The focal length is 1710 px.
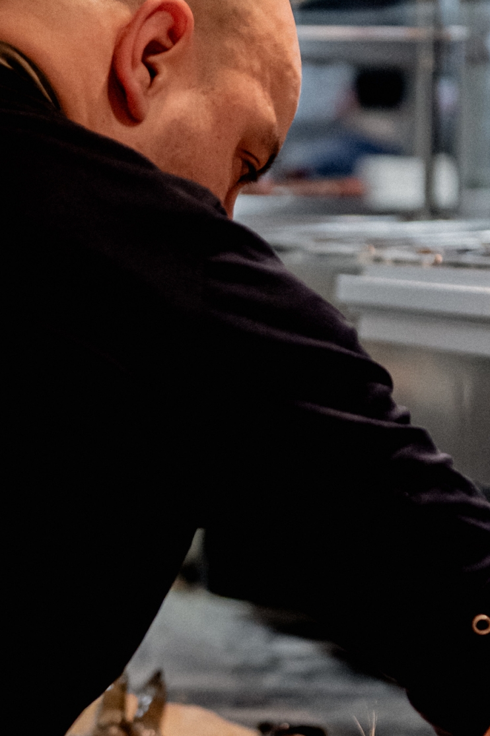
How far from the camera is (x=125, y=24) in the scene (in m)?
1.22

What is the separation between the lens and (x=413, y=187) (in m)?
4.62

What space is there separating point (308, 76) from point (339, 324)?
288 inches

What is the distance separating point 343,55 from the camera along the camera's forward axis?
3355 millimetres

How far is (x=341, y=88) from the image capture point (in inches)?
331

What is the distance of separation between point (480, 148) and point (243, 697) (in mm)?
1196

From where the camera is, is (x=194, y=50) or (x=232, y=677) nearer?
(x=194, y=50)

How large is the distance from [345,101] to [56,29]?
7.21m

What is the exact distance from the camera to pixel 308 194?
3.81 meters

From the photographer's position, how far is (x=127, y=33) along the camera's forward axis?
122 cm

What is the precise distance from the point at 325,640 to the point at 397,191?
2065 mm

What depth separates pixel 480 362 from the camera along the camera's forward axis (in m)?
1.88

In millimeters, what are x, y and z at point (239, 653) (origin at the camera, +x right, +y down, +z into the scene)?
(-9, 442, 2626)

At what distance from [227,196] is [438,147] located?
175cm

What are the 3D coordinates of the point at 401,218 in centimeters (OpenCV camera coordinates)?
(26, -25, 293)

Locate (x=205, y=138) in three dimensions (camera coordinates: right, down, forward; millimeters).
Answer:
(-29, -166, 1263)

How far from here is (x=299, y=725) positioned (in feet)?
6.64

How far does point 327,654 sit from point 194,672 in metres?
0.24

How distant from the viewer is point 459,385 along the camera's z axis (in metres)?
1.94
